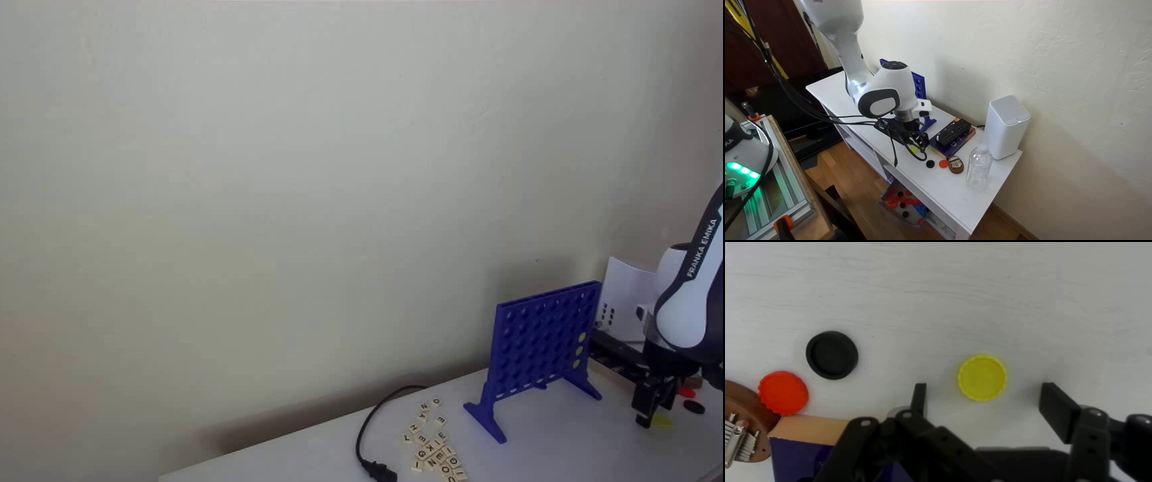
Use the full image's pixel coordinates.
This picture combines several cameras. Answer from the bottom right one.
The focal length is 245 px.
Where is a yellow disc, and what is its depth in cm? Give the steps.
Position in the image: (981, 377)
Edges: (956, 377), (1006, 377)
Apparent span = 1006 - 956 = 50 px
Actual span ≈ 3.2 cm
Depth = focal length * actual span / apparent span = 245 * 3.2 / 50 = 15.7 cm
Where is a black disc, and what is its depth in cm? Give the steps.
Position in the image: (831, 355)
Edges: (817, 334), (846, 376)
Apparent span = sqrt((846 - 817)^2 + (376 - 334)^2) = 51 px
Actual span ≈ 3.2 cm
Depth = focal length * actual span / apparent span = 245 * 3.2 / 51 = 15.4 cm
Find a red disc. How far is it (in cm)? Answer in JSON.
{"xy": [783, 393], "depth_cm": 17.1}
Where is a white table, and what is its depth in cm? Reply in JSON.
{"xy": [959, 292], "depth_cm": 14.8}
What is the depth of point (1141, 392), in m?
0.164
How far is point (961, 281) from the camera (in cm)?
14.6
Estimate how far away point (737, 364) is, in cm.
17.0
